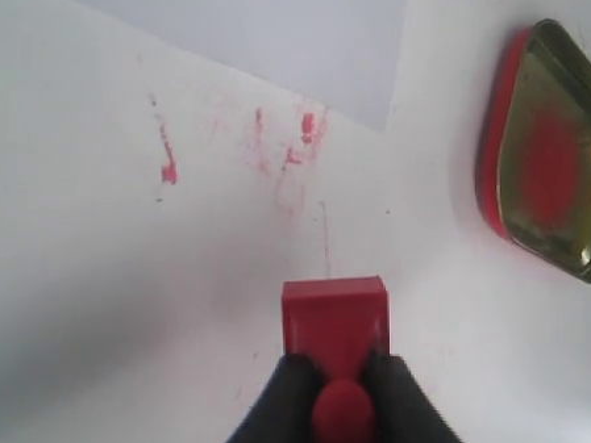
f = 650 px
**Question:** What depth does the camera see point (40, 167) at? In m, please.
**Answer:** About 0.12 m.

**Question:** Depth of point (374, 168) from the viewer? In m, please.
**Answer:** About 0.18 m.

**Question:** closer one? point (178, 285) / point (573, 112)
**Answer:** Point (178, 285).

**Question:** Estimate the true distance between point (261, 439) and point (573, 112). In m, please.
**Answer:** About 0.24 m.

